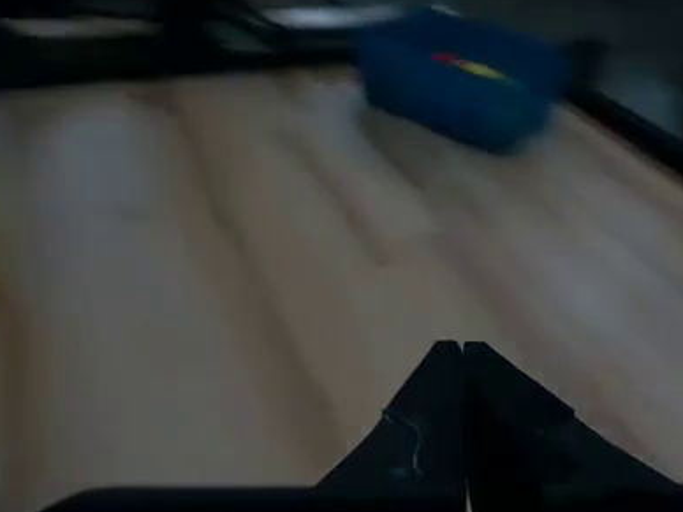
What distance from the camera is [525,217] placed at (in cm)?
42.3

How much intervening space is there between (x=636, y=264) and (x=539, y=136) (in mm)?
193

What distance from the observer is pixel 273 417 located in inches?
10.97

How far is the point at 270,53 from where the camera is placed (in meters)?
0.603

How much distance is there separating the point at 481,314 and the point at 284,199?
0.170 m

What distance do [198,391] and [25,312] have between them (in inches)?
4.47

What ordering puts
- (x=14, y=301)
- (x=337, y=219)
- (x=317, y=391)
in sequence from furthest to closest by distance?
(x=337, y=219) → (x=14, y=301) → (x=317, y=391)

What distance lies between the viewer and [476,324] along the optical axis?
1.088 feet

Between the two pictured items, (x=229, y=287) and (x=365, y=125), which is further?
(x=365, y=125)

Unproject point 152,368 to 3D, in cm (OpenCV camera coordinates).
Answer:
(-9.5, 5.7, 30.1)

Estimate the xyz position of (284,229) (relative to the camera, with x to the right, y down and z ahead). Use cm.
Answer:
(-3.8, -1.8, 39.8)

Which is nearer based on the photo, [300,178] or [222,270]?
[222,270]

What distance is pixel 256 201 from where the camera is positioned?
1.389 ft

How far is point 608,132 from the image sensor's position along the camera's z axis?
1.789 ft

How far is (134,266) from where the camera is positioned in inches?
14.22

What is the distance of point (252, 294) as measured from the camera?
0.346 m

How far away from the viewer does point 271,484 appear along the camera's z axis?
9.94 inches

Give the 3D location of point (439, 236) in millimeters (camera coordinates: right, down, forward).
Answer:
(70, -14, 398)

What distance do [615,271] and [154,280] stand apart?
30.0cm

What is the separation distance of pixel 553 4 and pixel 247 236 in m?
4.087

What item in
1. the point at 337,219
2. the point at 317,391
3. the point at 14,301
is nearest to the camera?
the point at 317,391

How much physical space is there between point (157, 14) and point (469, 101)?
12.19 inches

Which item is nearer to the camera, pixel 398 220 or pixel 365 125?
pixel 398 220
